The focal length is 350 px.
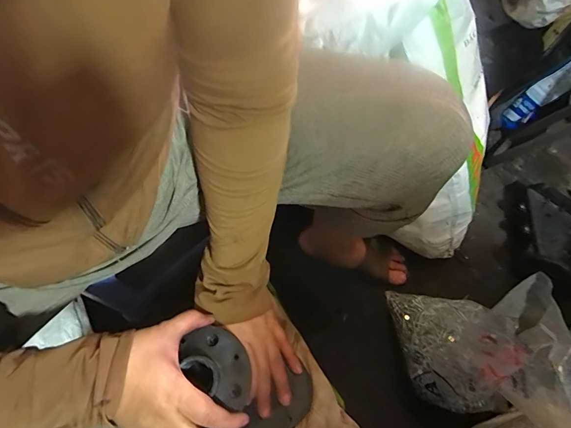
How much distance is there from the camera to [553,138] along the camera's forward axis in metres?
0.673

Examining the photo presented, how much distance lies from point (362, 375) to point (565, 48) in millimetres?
768

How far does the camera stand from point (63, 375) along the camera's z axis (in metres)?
0.285

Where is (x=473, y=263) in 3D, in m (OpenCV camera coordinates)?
(0.391, 0.103, 0.729)

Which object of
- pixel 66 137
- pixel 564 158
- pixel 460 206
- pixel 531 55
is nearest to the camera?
pixel 66 137

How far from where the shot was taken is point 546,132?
2.240ft

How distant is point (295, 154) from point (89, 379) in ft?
0.840

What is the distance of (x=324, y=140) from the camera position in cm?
31.8

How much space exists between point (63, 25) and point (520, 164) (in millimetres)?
836

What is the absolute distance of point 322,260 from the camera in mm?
701

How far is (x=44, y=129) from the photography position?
0.157 metres

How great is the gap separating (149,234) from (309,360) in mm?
230

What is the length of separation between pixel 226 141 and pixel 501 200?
2.288ft

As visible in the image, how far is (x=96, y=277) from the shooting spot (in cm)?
35.6

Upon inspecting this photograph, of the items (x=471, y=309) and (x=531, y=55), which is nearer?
(x=471, y=309)

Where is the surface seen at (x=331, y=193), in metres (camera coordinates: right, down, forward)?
(0.047, -0.022, 0.359)

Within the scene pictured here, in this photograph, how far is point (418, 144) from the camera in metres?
0.293

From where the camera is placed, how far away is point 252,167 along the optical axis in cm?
30.5

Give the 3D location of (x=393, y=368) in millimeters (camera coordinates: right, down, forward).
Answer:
(198, 281, 654)

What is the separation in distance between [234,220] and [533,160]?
67.7 centimetres

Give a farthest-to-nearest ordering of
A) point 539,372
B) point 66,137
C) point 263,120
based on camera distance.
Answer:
point 539,372 → point 263,120 → point 66,137

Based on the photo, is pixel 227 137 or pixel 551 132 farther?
pixel 551 132

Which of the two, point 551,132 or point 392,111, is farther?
point 551,132
